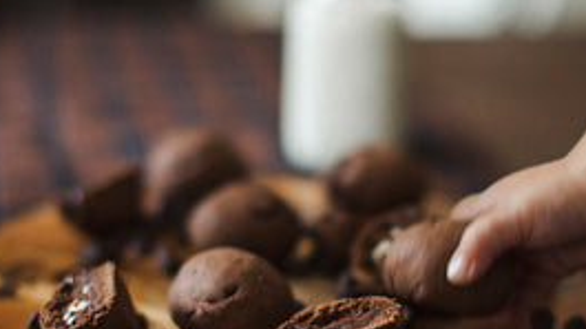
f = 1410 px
<question>Need depth of the chocolate truffle at x=430, y=272 from the camera.</question>
<answer>46.8 centimetres</answer>
<question>Work out how far pixel x=343, y=241 is from the camera's viewpoint.</question>
<answer>53.5 centimetres</answer>
<question>How far away from the viewer does pixel x=100, y=213 sit?</question>
<answer>56.4 centimetres</answer>
<question>Please tell me the depth of pixel x=312, y=76 as seen from the camera.</question>
<answer>67.5 centimetres</answer>
<question>The chocolate truffle at x=430, y=272 and pixel x=343, y=241: distance?</question>
<answer>7.4 centimetres</answer>
<question>For the log: distance between pixel x=100, y=213 and pixel x=312, y=76?</question>
<answer>15.5 centimetres</answer>
<question>Pixel x=244, y=206 is how far from the camera?</question>
<answer>52.2 centimetres</answer>
